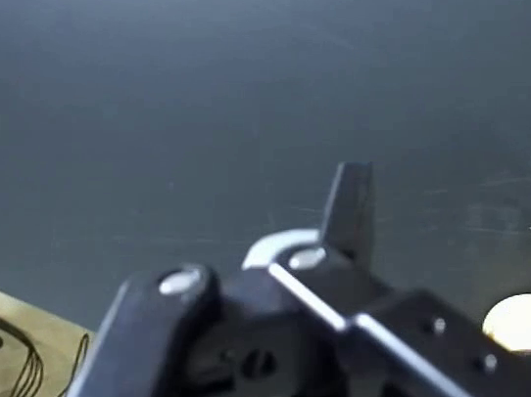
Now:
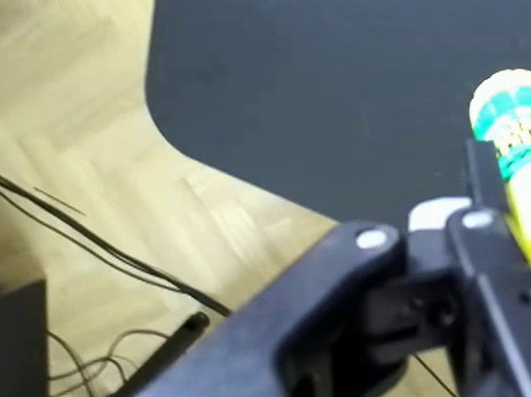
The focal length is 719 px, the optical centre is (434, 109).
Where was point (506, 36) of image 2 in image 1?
[161, 181]
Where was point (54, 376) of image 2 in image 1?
out of view
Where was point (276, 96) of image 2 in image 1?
out of view
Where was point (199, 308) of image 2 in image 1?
out of view
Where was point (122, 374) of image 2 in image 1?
out of view
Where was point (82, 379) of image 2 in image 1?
out of view
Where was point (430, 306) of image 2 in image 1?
on the gripper
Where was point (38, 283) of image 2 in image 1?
out of view
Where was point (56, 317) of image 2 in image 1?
out of view
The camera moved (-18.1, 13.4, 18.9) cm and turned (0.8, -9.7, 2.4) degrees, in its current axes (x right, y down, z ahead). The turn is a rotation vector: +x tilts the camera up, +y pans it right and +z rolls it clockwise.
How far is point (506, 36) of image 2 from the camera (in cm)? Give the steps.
Same point in image 1: (161, 181)
Lens distortion: small
Without the rotation = (161, 181) rotated by (-0.8, 9.7, -2.4) degrees = (296, 196)
Parallax in x = 296 - 506 = -210 px
Pixels from centre = 296 - 434 = -138 px
Depth = (focal length * move right - pixels from centre * move ahead) / parallax = (719 * (-18.1) - (-138) * 18.9) / (-210) = (-13013.9 - (-2608.2)) / (-210) = -10405.7 / (-210) = 49.6 cm
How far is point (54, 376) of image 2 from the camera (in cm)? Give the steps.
Same point in image 1: out of view, so can't triangulate
Depth ~ 199.2 cm
